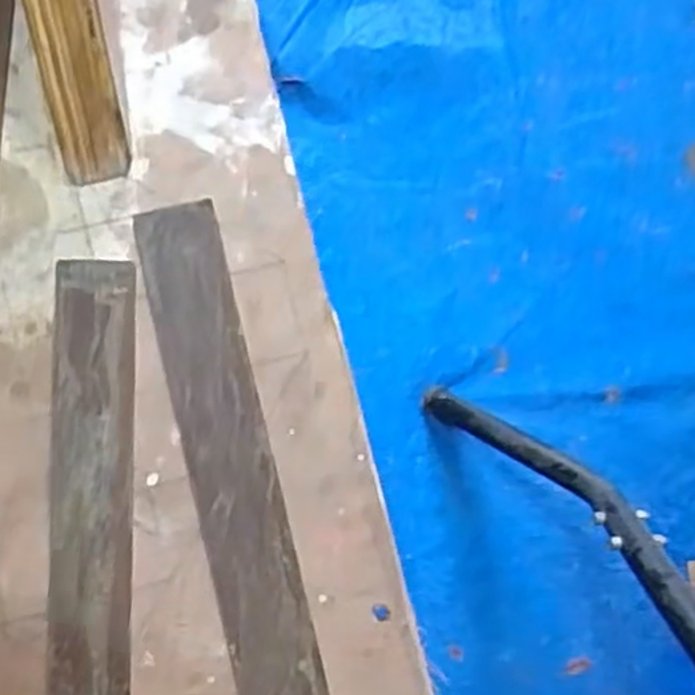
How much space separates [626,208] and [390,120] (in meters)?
0.309

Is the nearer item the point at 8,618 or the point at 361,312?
the point at 8,618

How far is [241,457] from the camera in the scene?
478 millimetres

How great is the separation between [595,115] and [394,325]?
0.365 metres

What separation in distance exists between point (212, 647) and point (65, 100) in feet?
0.981

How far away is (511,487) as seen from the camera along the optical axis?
1.068 meters

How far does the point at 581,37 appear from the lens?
1.231m

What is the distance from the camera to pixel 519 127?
1181 mm

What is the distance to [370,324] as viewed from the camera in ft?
3.618

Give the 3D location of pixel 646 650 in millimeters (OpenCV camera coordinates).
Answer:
(344, 351, 1030)

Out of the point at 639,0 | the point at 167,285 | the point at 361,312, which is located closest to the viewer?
the point at 167,285

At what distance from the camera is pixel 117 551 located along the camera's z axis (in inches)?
18.02

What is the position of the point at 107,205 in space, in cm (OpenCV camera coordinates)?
(-13.6, -7.8, 50.7)

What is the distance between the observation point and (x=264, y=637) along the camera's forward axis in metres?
0.451

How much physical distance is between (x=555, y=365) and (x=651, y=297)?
0.143 m

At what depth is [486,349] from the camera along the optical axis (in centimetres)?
111.6

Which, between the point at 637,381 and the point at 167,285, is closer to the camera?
the point at 167,285

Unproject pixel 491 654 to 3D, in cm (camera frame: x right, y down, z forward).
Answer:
(16.8, 35.7, 101.8)

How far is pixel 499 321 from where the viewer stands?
1127 mm

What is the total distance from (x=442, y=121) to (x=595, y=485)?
0.513m

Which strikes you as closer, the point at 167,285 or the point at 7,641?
the point at 7,641

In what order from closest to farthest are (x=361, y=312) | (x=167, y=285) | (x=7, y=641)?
(x=7, y=641)
(x=167, y=285)
(x=361, y=312)

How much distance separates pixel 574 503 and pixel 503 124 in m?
0.473
